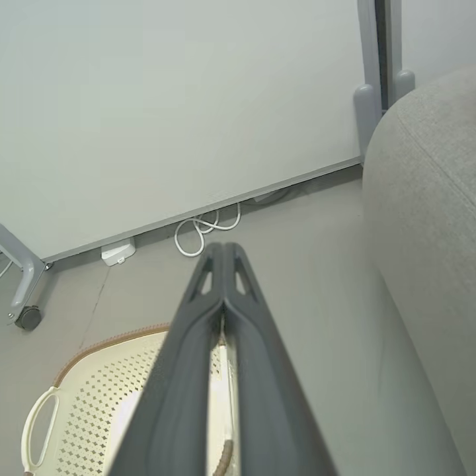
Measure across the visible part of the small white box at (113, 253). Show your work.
Physical span ≈ 9.7 cm
Endpoints: (101, 257), (135, 247)
Span in pixels = √((135 - 101)² + (257 - 247)²) = 35 px
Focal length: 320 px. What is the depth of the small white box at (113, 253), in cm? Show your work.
Distance = focal length · physical span / span in pixels = 320 · 9.7 / 35 = 88.7 cm
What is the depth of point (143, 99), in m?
0.640
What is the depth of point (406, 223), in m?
0.318
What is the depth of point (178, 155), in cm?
72.5
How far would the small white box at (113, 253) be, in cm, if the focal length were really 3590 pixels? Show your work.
Distance = focal length · physical span / span in pixels = 3590 · 9.7 / 35 = 994.9 cm
